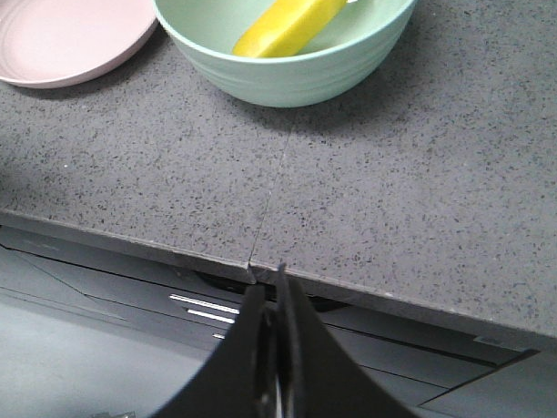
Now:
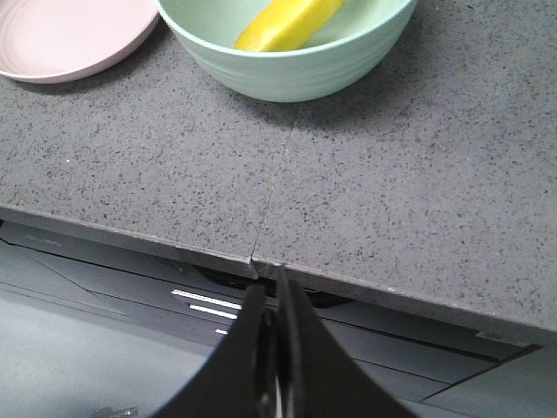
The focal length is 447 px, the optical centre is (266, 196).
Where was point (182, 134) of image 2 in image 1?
[180, 139]
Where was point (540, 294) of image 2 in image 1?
[537, 299]
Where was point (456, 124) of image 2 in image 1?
[453, 129]
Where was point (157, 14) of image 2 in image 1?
[155, 19]
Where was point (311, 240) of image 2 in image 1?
[309, 245]
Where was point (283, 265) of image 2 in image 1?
[281, 270]
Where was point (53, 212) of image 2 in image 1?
[50, 217]
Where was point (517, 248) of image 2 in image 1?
[514, 253]
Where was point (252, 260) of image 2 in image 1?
[250, 266]
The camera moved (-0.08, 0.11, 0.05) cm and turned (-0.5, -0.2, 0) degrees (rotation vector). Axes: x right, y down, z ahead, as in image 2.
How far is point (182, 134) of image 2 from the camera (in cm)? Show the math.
Match in image 1: (180, 139)
Lens distortion: small
Corrected for the turn = (180, 139) rotated by (0.5, 0.2, 0) degrees = (182, 135)
Parallax in y = 135 - 134 = 1 px, too small to triangulate
Depth by eye ≈ 37.3 cm
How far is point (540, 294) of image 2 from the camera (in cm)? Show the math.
Match in image 1: (537, 299)
Lens distortion: small
Corrected for the turn = (537, 299) rotated by (0.5, 0.2, 0) degrees = (539, 295)
Parallax in x = 539 - 540 = -1 px, too small to triangulate
Depth by eye ≈ 27.8 cm
